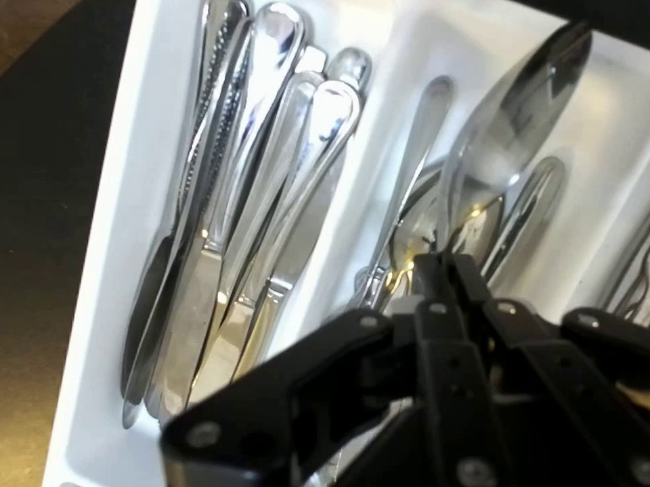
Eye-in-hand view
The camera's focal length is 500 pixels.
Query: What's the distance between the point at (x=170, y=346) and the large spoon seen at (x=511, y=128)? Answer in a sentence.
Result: The distance separating the point at (x=170, y=346) and the large spoon seen at (x=511, y=128) is roughly 0.201 m.
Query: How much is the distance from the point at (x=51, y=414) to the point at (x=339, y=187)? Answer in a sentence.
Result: The distance from the point at (x=51, y=414) to the point at (x=339, y=187) is 0.240 m.
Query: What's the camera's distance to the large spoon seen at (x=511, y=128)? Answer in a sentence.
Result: In camera coordinates, the large spoon seen at (x=511, y=128) has a depth of 0.172 m.
